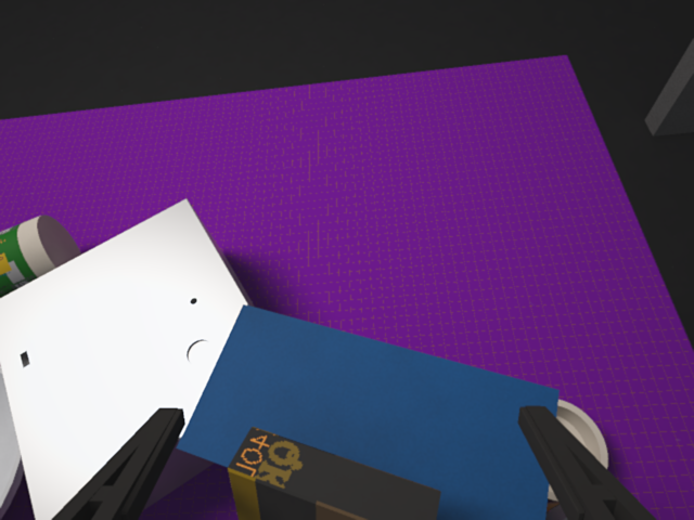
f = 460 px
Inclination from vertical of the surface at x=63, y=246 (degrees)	0 deg
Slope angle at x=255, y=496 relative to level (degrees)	64 deg
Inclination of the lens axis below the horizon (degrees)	60 deg
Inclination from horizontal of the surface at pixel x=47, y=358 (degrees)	0 deg
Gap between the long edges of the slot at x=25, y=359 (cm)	0.5 cm
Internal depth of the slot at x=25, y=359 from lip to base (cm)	0.6 cm
